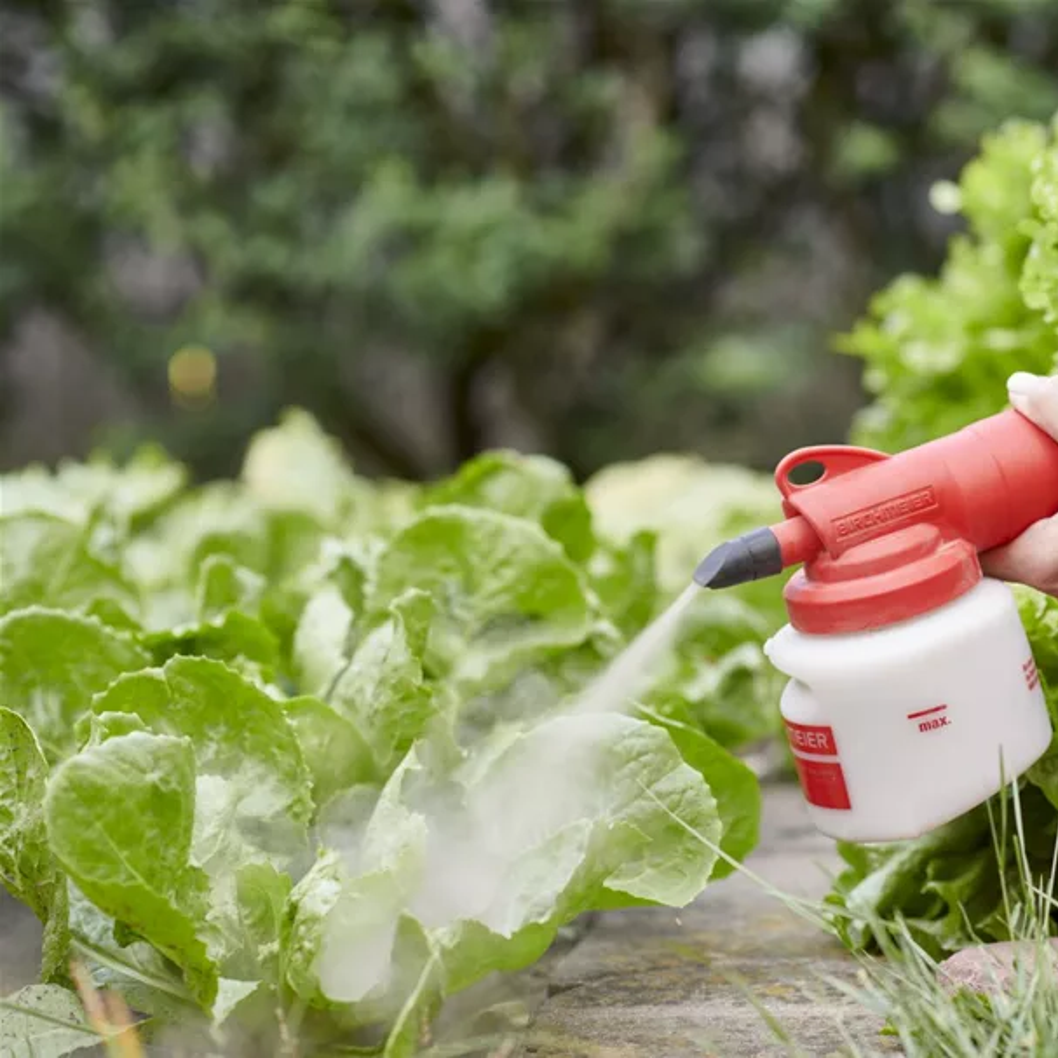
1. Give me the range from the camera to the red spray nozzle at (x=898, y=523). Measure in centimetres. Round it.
92
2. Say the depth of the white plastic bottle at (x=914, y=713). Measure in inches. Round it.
36
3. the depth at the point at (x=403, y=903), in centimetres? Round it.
89
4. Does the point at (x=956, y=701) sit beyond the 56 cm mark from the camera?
Yes
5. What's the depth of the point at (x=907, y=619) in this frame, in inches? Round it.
36
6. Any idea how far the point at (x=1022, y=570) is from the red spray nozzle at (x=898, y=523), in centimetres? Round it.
6
